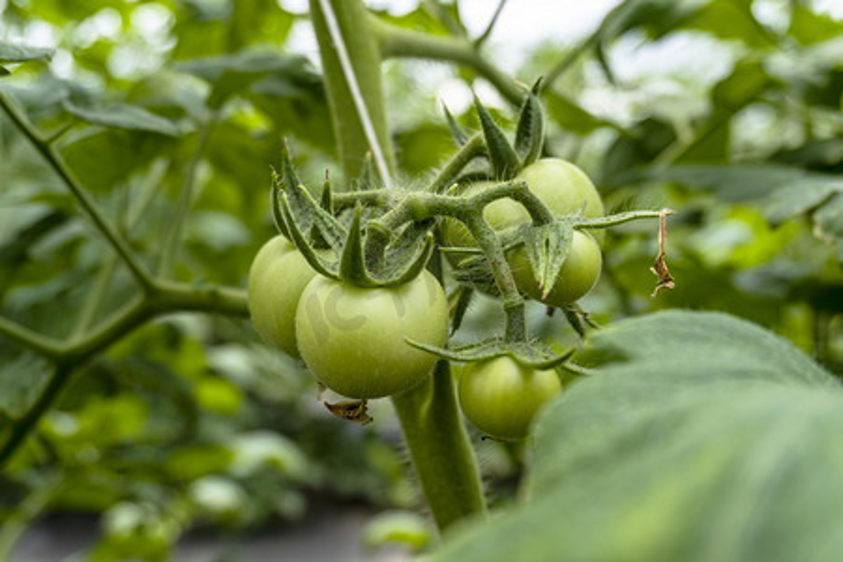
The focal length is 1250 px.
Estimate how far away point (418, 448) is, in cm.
39.1
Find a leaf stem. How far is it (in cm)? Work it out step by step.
Pixel: (443, 51)
Opposite edges: (373, 27), (523, 90)
Size in pixels = sqrt((523 - 373)^2 + (90 - 27)^2) = 163 px
Actual size: about 5.8 cm
Depth = focal length * actual size / size in pixels = 1250 * 5.8 / 163 = 44.5 cm
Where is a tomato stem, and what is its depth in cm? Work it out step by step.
Pixel: (441, 448)
Opposite edges: (424, 383), (458, 519)
Size in pixels = sqrt((458 - 424)^2 + (519 - 383)^2) = 140 px
Actual size: about 4.4 cm
Depth = focal length * actual size / size in pixels = 1250 * 4.4 / 140 = 39.3 cm
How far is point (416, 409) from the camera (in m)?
0.38
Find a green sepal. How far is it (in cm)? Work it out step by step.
Pixel: (497, 351)
Opposite edges: (405, 340), (570, 356)
Size in pixels = sqrt((570 - 405)^2 + (356 - 340)^2) = 166 px
Actual size: about 4.1 cm
Depth = focal length * actual size / size in pixels = 1250 * 4.1 / 166 = 30.9 cm
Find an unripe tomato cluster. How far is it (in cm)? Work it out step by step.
Pixel: (422, 313)
Opposite edges: (272, 343), (598, 272)
Size in pixels = sqrt((598 - 272)^2 + (343 - 272)^2) = 334 px
Actual size: about 8.2 cm
Depth = focal length * actual size / size in pixels = 1250 * 8.2 / 334 = 30.7 cm
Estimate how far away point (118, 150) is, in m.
0.52
